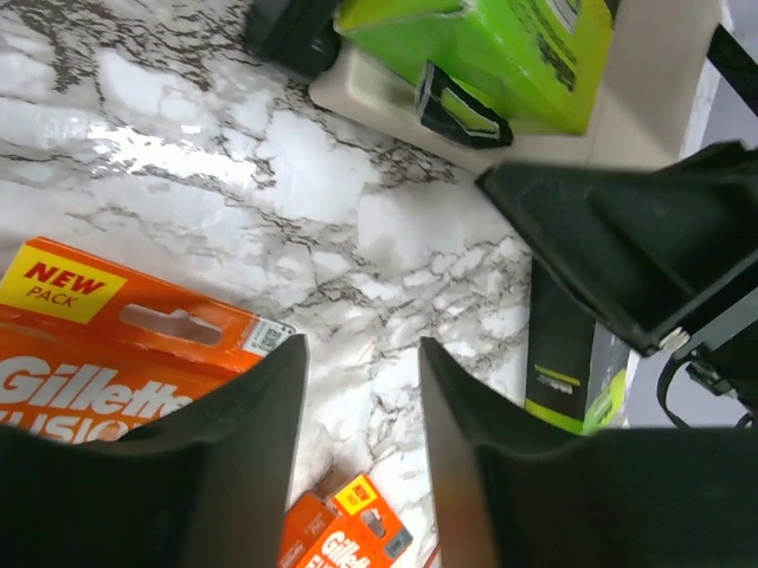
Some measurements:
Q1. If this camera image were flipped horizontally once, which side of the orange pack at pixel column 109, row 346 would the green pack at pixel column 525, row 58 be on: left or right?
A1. Left

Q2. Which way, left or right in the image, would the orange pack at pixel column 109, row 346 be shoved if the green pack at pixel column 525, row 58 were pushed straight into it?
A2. Left

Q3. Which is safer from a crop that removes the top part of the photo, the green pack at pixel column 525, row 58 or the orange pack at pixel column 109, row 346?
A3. The orange pack

